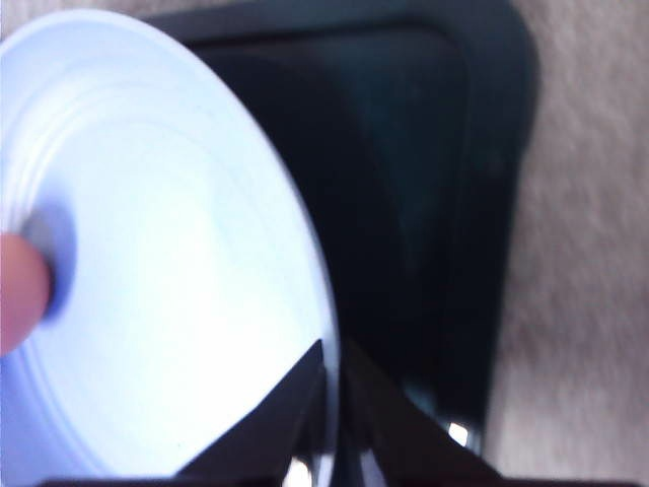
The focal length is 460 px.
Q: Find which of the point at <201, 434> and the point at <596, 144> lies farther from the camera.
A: the point at <201, 434>
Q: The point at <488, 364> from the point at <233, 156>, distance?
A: ~88 mm
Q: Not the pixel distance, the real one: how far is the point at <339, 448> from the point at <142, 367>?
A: ~94 mm
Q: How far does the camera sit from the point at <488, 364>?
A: ~108 mm
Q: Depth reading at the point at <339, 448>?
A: ~111 mm
